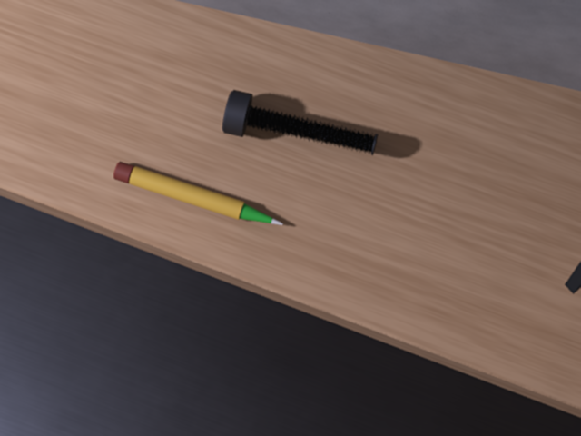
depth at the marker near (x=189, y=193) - 1190 mm
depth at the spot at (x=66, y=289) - 2033 mm
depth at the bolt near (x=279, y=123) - 1195 mm
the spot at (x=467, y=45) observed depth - 1190 mm
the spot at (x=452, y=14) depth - 1142 mm
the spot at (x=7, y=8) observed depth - 1237 mm
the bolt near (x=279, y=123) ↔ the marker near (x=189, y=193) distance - 77 mm
